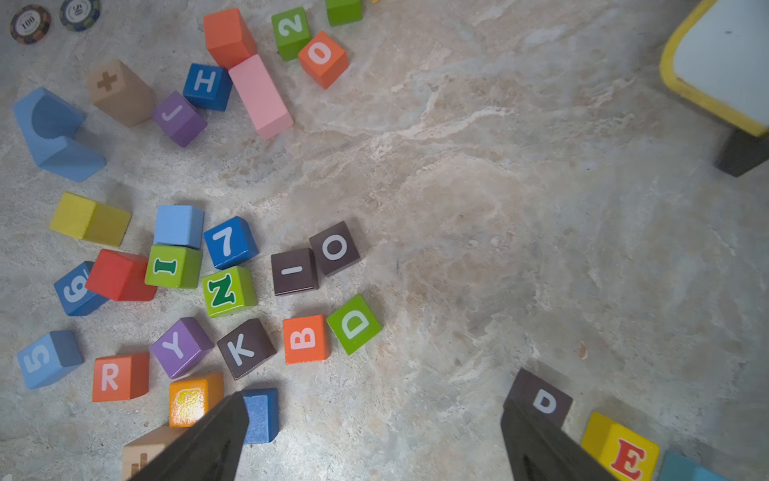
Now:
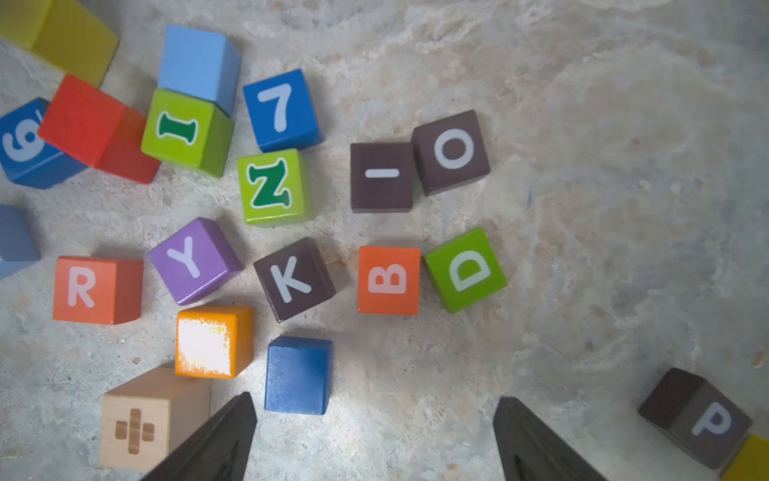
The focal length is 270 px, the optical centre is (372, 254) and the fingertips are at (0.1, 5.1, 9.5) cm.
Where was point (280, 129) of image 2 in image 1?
[227, 254]
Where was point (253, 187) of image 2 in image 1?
[212, 294]
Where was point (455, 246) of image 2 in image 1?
[343, 309]
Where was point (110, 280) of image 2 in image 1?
[127, 369]
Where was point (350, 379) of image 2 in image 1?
[292, 414]
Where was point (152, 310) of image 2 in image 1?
[155, 386]
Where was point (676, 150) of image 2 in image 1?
[489, 217]
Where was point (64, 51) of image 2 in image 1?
[100, 234]
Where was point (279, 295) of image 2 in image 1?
[234, 361]
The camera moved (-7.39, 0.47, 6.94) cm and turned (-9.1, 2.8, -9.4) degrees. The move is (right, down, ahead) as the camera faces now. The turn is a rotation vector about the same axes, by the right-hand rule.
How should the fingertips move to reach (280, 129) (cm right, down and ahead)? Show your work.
In image 1: (227, 254)
Lens distortion: small
Corrected for the turn = (227, 254) rotated by (9.1, -2.8, 9.4) degrees = (212, 184)
Parallax in x = 212 - 280 = -68 px
Pixels from centre = 212 - 372 = -160 px
Depth = (focal length × move right - pixels from centre × move ahead) / parallax = (270 × (-7.39) - (-160) × 6.94) / (-68) = (-1995.3 - (-1110.4)) / (-68) = -884.9 / (-68) = 13.0 cm
Right of the camera ≈ -4.5 cm
Down from the camera ≈ -5.7 cm
Offset = (right, down, depth) - fingertips = (-4.5, -5.7, 13.0) - (0.1, 5.1, 9.5) = (-4.6, -10.8, 3.5) cm
Would the fingertips close on that exact spot? no
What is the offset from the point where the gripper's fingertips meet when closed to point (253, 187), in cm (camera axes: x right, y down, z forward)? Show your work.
In image 1: (212, 294)
Lens distortion: small
Corrected for the turn = (212, 294) rotated by (9.1, -2.8, 9.4) degrees = (193, 223)
Parallax in x = 193 - 253 = -60 px
Pixels from centre = 193 - 372 = -179 px
Depth = (focal length × move right - pixels from centre × move ahead) / parallax = (270 × (-7.39) - (-179) × 6.94) / (-60) = (-1995.3 - (-1242.26)) / (-60) = -753.04 / (-60) = 12.6 cm
Right of the camera ≈ -5.6 cm
Down from the camera ≈ -3.0 cm
Offset = (right, down, depth) - fingertips = (-5.6, -3.0, 12.6) - (0.1, 5.1, 9.5) = (-5.7, -8.1, 3.1) cm
Would the fingertips close on that exact spot? no
